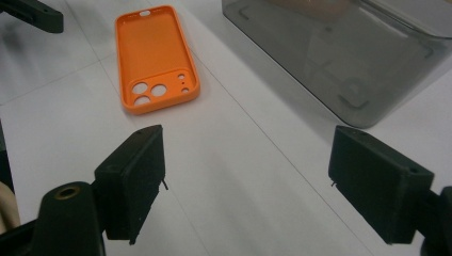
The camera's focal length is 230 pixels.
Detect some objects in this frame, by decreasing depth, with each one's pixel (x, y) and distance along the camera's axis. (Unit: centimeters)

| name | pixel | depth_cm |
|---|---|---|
| orange phone case | [157, 66] | 25.1 |
| gray translucent plastic box | [362, 59] | 15.6 |

